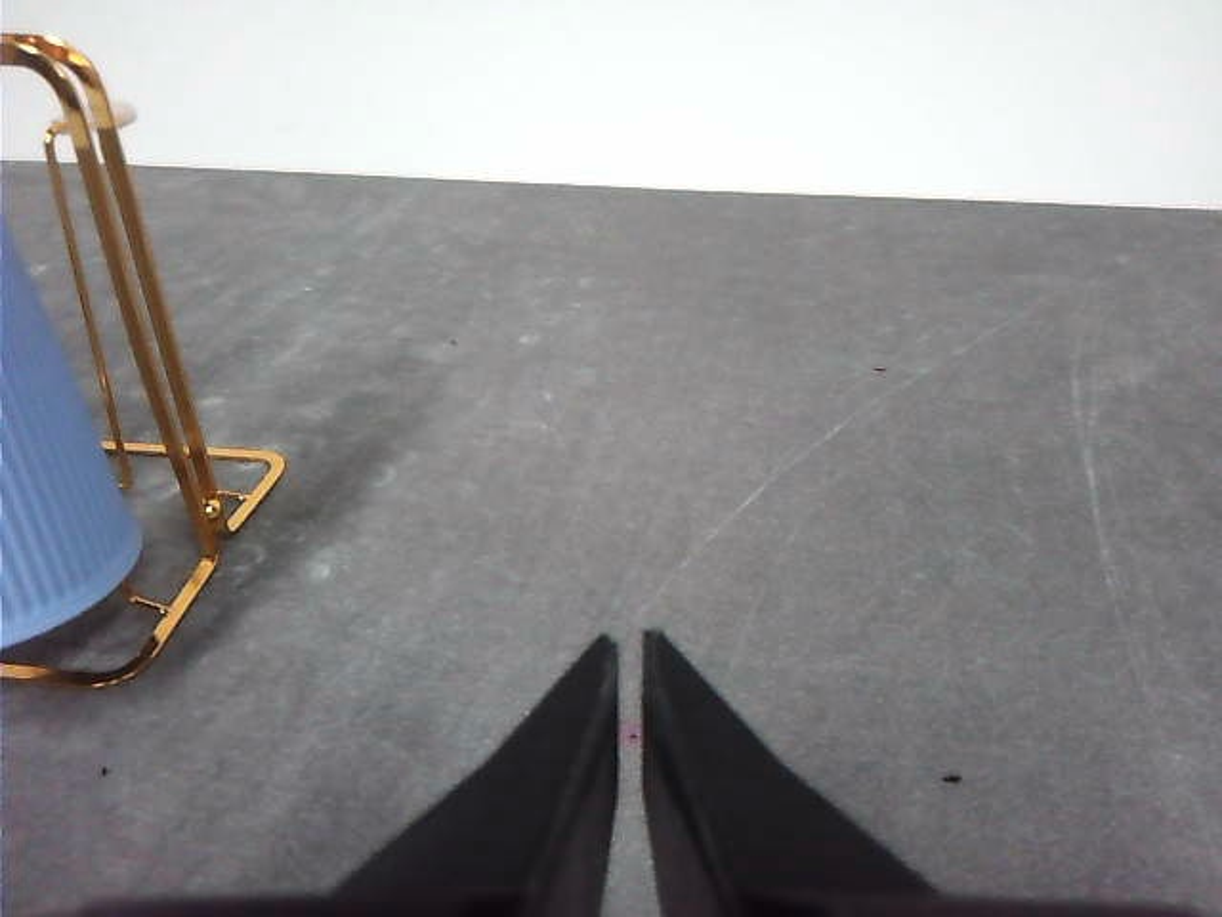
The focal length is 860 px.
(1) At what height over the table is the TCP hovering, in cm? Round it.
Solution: The tips are 12 cm up.
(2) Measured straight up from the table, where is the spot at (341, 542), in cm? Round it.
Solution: Its height is 0 cm.
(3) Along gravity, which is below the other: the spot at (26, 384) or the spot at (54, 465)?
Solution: The spot at (54, 465) is lower.
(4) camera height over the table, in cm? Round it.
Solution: The camera is at 21 cm.
